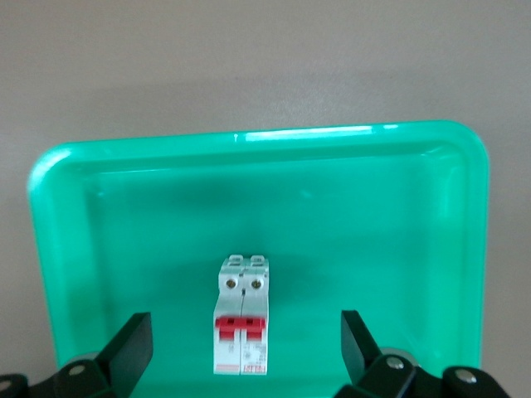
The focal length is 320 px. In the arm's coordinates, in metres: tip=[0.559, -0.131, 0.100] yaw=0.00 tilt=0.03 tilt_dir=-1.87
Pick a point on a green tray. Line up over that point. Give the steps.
Green tray: at (373, 215)
Going straight down, the gripper lands at: (251, 272)
Gap right in the image ≈ 0.097 m
Gap up in the image ≈ 0.032 m
Image right, in the arm's axes = (cos(yaw), sin(yaw)) = (cos(0.00), sin(0.00)) = (1.000, 0.000)
Image up, in the arm's axes = (-sin(yaw), cos(yaw)) = (0.000, 1.000)
Move = gap right × image right + gap up × image up = 0.097 × (1.000, 0.000) + 0.032 × (0.000, 1.000) = (0.097, 0.032) m
Target = tip + move = (0.559, -0.131) + (0.097, 0.032) = (0.656, -0.099) m
Distance to move = √(0.097² + 0.032²) = 0.102 m
Lined up already (within 0.02 m)? 0.102 ≥ 0.02, so no
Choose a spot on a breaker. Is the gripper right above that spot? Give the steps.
Breaker: at (242, 325)
Going straight down, the gripper lands at: (251, 272)
Gap right in the image ≈ -0.005 m
Gap up in the image ≈ -0.024 m
Image right, in the arm's axes = (cos(yaw), sin(yaw)) = (cos(0.00), sin(0.00)) = (1.000, 0.000)
Image up, in the arm's axes = (-sin(yaw), cos(yaw)) = (0.000, 1.000)
Move = gap right × image right + gap up × image up = -0.005 × (1.000, 0.000) + (-0.024) × (0.000, 1.000) = (-0.005, -0.024) m
Target = tip + move = (0.559, -0.131) + (-0.005, -0.024) = (0.554, -0.155) m
Distance to move = √((-0.005)² + (-0.024)²) = 0.025 m
Lined up (within 0.02 m)? 0.025 ≥ 0.02, so no
